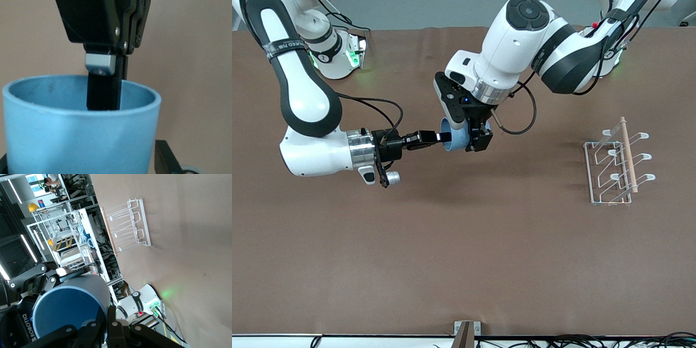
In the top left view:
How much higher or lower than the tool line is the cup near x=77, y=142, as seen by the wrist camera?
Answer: Up 36 mm.
